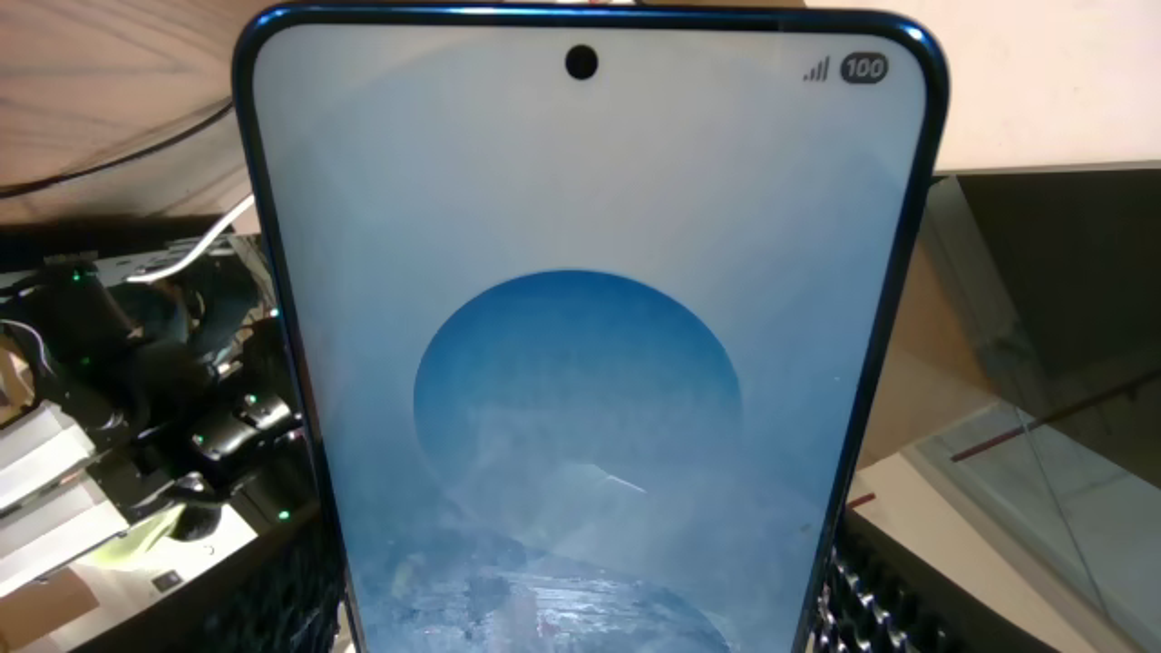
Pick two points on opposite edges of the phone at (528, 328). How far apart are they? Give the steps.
True size ~ 7.5 cm
Opposite edges: (285, 326), (889, 331)
Size in the image = sqrt((889 - 285)**2 + (331 - 326)**2) = 604 px
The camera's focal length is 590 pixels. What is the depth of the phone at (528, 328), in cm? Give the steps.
Distance from the camera = focal length * true size / size in the image = 590 * 7.5 / 604 = 7.3 cm
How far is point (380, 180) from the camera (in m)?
0.067
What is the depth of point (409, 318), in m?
0.073
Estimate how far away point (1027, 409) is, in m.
0.954
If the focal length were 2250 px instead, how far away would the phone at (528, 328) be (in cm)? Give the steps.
Distance from the camera = focal length * true size / size in the image = 2250 * 7.5 / 604 = 27.9 cm
